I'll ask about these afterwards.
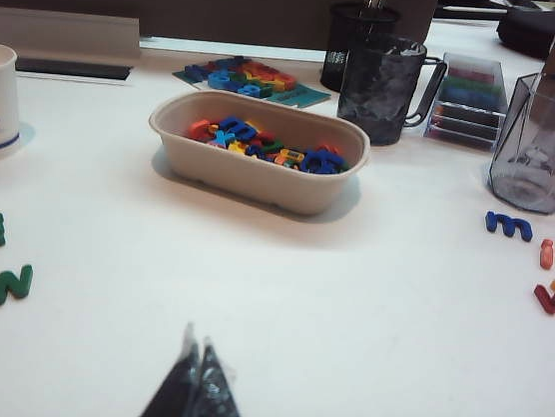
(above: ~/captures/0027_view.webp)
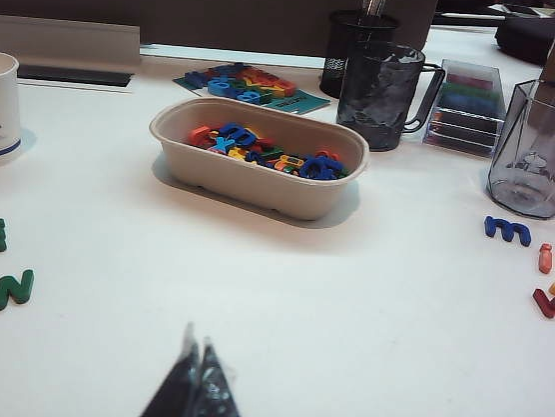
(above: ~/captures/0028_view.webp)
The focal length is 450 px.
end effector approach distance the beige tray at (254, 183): 9 in.
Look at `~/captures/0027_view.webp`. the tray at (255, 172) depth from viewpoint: 14 in.
